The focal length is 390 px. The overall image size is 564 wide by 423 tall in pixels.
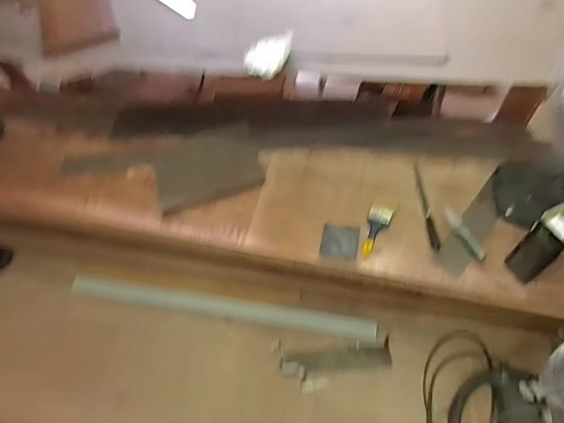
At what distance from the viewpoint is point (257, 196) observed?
128.3 cm

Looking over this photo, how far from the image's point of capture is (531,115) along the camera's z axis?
54.12 inches

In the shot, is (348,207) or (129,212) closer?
(348,207)

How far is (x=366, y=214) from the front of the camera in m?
1.20

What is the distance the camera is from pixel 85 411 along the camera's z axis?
1.36 metres

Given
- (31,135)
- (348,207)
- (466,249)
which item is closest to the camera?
(466,249)

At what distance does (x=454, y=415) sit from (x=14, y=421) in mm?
1488

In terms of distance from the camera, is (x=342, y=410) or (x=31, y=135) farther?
(x=31, y=135)

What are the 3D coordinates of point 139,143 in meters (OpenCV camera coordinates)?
(-0.559, -0.266, 1.516)

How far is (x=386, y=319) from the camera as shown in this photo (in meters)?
1.32

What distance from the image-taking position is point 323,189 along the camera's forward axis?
1257 mm

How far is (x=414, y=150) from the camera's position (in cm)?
128.5

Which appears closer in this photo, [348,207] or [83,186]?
[348,207]

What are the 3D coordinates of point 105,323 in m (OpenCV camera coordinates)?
(-0.681, 0.432, 1.489)

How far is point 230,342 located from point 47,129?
1.17 metres

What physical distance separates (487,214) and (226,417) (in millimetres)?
1023

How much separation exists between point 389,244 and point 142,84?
4.748ft

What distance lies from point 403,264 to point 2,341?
1518 mm

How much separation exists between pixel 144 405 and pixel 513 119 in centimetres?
163.2

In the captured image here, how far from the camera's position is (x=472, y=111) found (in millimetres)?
1923

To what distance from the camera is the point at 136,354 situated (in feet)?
4.64

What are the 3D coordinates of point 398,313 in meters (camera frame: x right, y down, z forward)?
(0.397, 0.348, 1.313)

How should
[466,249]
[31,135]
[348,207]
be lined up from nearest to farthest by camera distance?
[466,249], [348,207], [31,135]
